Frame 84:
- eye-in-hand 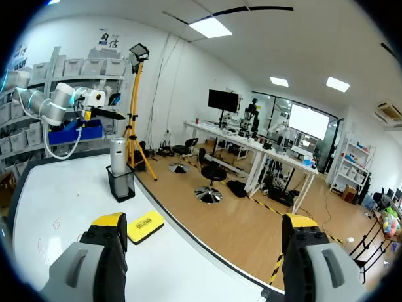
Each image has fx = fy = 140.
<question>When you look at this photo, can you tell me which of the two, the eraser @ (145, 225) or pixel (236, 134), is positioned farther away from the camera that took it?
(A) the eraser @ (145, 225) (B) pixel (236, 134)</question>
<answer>(B)</answer>
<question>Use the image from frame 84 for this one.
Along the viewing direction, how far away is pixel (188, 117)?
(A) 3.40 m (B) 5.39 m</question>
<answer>(A)</answer>
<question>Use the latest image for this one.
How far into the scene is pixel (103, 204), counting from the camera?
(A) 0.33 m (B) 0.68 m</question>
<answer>(A)</answer>
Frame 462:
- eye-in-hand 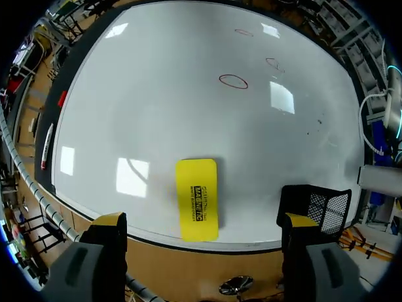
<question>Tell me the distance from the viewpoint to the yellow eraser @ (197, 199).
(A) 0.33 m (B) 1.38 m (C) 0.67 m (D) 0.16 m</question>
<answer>(D)</answer>
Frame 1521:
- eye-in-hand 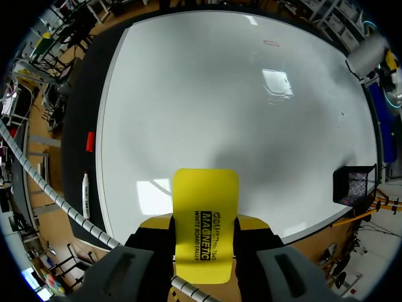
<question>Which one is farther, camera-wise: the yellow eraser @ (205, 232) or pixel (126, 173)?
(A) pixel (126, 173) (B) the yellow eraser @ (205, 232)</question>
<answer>(A)</answer>
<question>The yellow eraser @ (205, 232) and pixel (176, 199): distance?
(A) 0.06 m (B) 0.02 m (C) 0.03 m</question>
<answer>(C)</answer>
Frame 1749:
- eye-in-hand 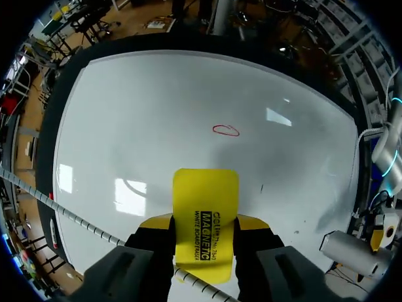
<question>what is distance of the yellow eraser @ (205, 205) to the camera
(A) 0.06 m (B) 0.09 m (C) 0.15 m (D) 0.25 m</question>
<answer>(B)</answer>
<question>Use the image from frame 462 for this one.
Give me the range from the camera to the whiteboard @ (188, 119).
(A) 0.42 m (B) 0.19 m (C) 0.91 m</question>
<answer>(B)</answer>
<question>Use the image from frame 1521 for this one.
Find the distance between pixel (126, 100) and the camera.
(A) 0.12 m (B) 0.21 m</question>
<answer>(B)</answer>
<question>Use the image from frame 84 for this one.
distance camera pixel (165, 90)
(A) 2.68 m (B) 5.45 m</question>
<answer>(A)</answer>
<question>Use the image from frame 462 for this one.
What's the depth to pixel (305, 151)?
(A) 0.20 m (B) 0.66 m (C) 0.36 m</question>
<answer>(A)</answer>
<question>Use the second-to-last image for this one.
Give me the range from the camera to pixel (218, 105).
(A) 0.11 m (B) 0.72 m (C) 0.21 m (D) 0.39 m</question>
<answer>(C)</answer>
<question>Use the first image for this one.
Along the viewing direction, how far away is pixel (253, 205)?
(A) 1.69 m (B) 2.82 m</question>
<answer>(A)</answer>
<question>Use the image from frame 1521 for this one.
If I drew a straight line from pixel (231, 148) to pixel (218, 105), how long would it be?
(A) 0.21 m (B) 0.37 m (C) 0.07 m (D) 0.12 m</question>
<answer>(C)</answer>
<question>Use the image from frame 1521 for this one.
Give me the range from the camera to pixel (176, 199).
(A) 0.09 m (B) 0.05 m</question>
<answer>(A)</answer>
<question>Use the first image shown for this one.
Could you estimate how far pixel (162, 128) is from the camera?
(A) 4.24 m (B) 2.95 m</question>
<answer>(B)</answer>
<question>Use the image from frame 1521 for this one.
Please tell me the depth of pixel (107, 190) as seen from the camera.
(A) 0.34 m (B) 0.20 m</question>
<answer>(B)</answer>
